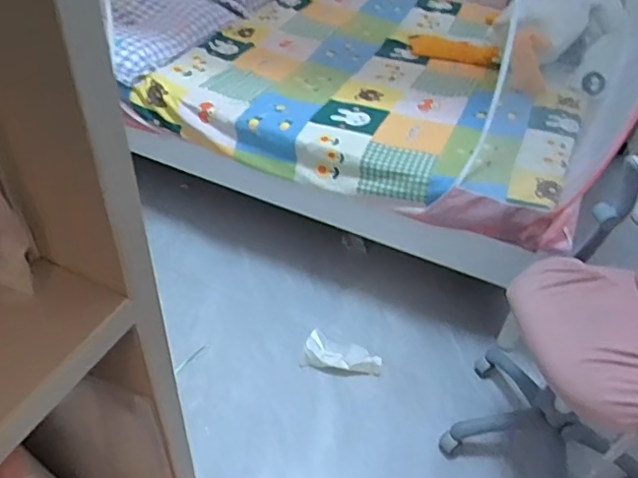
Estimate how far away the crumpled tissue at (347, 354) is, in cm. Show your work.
Endpoints: (304, 343), (379, 374)
Real size ≈ 27.3 cm
Size in pixels = √((379 − 304)² + (374 − 343)²) = 81 px
Focal length ≈ 550 px
Distance = focal length × real size ÷ size in pixels = 550 × 27.3 ÷ 81 = 185.4 cm
